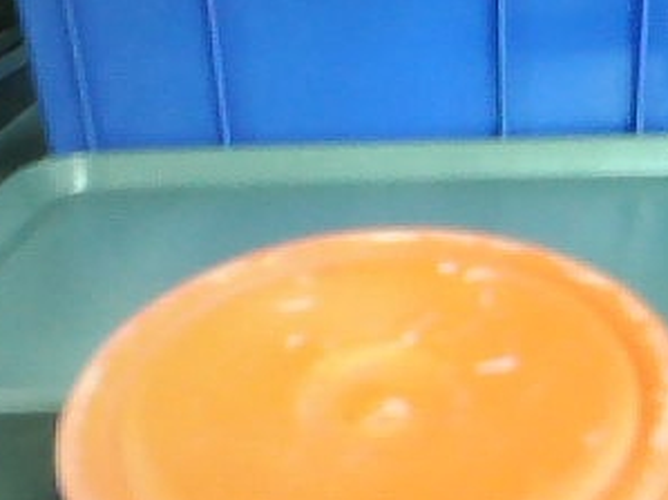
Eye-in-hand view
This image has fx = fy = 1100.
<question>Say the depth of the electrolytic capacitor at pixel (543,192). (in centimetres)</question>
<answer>not in view</answer>
<question>Figure out whether the point at (65,364) or the point at (293,255) is nearer the camera.</question>
<answer>the point at (293,255)</answer>
